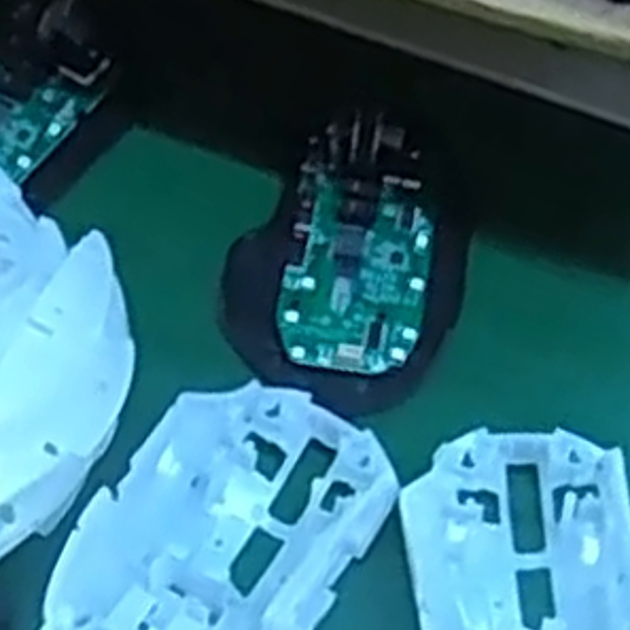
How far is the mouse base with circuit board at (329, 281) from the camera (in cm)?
44.1
